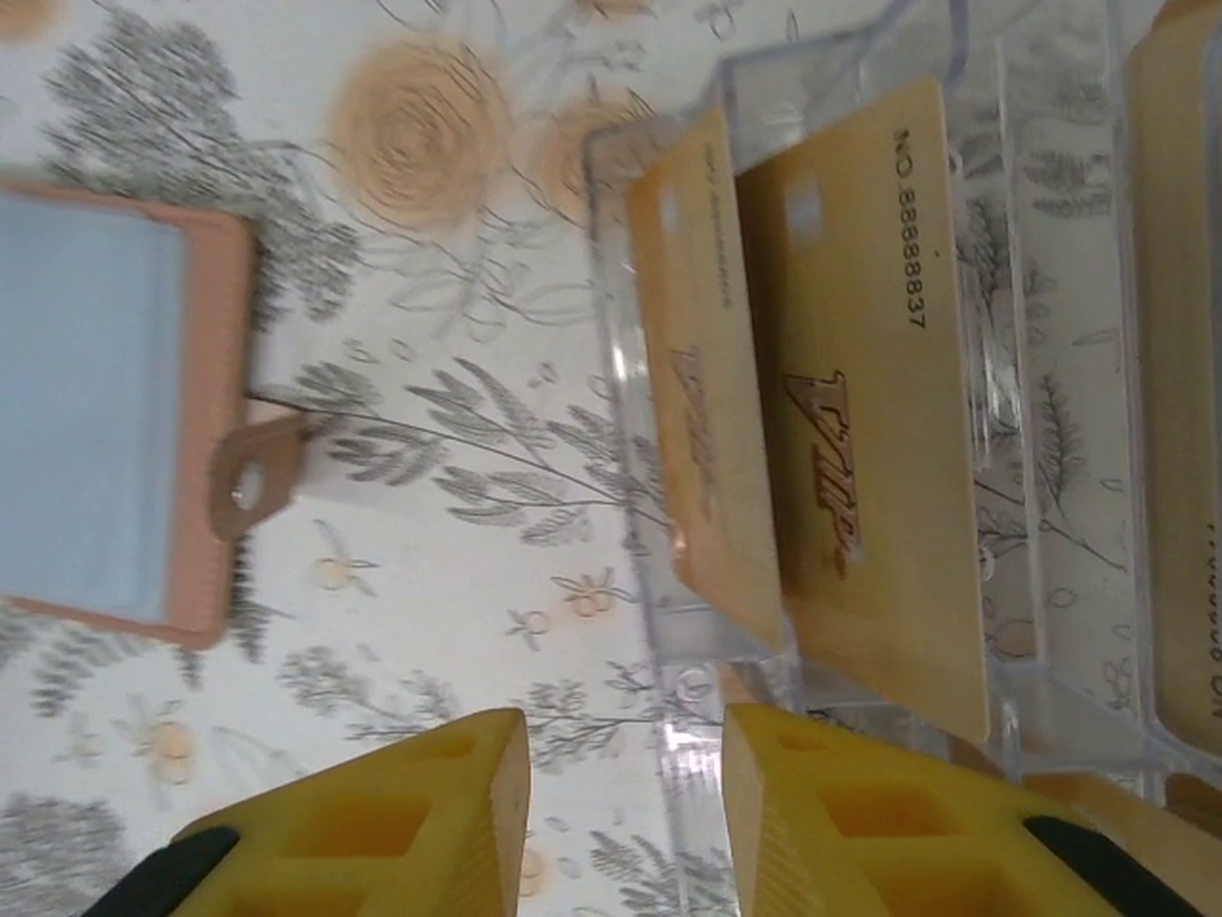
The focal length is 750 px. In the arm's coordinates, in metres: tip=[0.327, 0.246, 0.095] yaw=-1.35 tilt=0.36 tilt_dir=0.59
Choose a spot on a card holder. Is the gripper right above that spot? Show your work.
Card holder: at (188, 440)
Spot straight below the gripper: (667, 578)
Offset right in the image ≈ -0.118 m
Offset up in the image ≈ 0.033 m
Image right, in the arm's axes = (cos(yaw), sin(yaw)) = (cos(-1.35), sin(-1.35)) = (0.219, -0.976)
Image up, in the arm's axes = (-sin(yaw), cos(yaw)) = (0.976, 0.219)
Move = offset right * image right + offset up * image up = -0.118 * (0.219, -0.976) + 0.033 * (0.976, 0.219) = (0.006, 0.122) m
New position = tip + move = (0.327, 0.246) + (0.006, 0.122) = (0.333, 0.368) m
Distance to move = sqrt(0.006^2 + 0.122^2) = 0.122 m
Lined up (within 0.02 m)? 0.122 >= 0.02, so no
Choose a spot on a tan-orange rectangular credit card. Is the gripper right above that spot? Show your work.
Tan-orange rectangular credit card: at (680, 209)
Spot straight below the gripper: (667, 578)
Offset right in the image ≈ 0.005 m
Offset up in the image ≈ 0.074 m
Image right, in the arm's axes = (cos(yaw), sin(yaw)) = (cos(-1.35), sin(-1.35)) = (0.219, -0.976)
Image up, in the arm's axes = (-sin(yaw), cos(yaw)) = (0.976, 0.219)
Move = offset right * image right + offset up * image up = 0.005 * (0.219, -0.976) + 0.074 * (0.976, 0.219) = (0.073, 0.011) m
New position = tip + move = (0.327, 0.246) + (0.073, 0.011) = (0.400, 0.257) m
Distance to move = sqrt(0.073^2 + 0.011^2) = 0.074 m
Lined up (within 0.02 m)? 0.074 >= 0.02, so no
